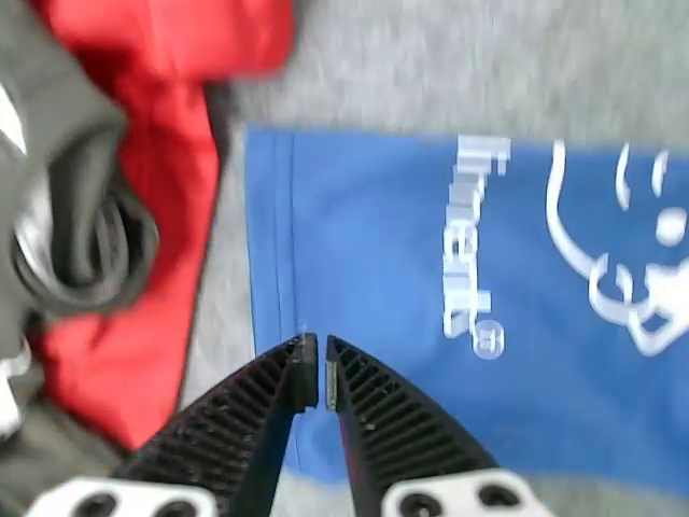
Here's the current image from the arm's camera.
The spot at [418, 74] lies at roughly eighteen centimetres from the camera.
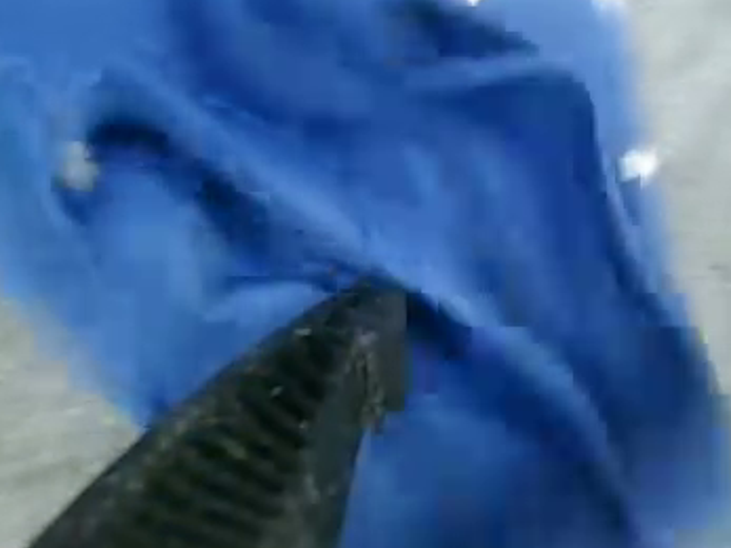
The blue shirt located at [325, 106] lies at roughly fifteen centimetres from the camera.
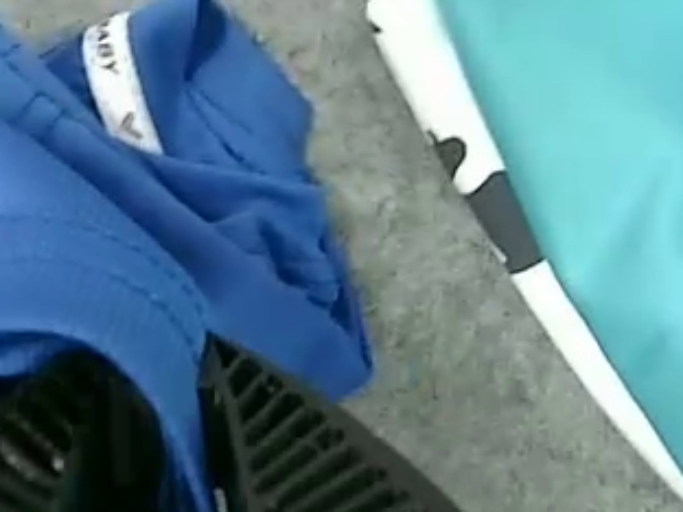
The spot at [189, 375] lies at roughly thirteen centimetres from the camera.
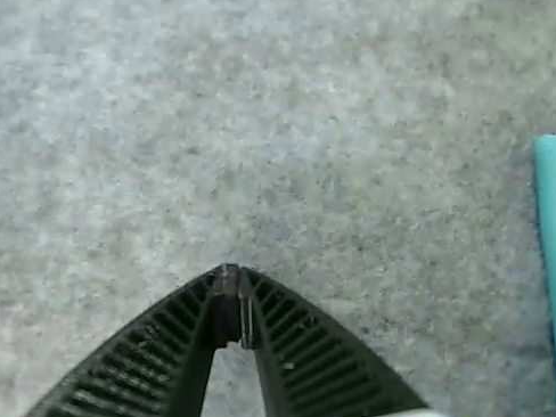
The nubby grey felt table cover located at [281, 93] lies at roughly thirteen centimetres from the camera.
